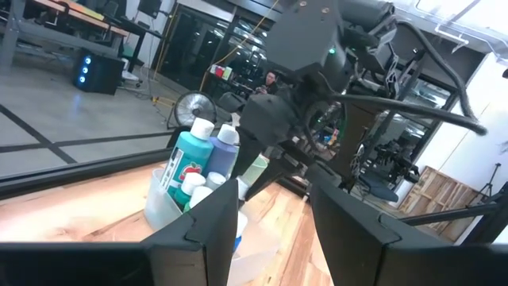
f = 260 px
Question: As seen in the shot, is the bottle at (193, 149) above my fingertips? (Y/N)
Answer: Y

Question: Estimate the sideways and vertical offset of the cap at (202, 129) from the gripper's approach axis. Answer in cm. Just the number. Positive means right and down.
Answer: (-8.3, 4.3)

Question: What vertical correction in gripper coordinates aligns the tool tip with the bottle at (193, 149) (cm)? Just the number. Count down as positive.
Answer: 6.6

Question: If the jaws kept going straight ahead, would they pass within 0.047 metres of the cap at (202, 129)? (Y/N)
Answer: N

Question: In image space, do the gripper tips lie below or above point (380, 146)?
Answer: below

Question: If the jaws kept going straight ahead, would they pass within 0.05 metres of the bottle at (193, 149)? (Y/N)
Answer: N

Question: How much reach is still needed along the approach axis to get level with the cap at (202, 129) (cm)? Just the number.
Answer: 23.6

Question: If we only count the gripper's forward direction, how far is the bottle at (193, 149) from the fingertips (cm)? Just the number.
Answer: 22.0

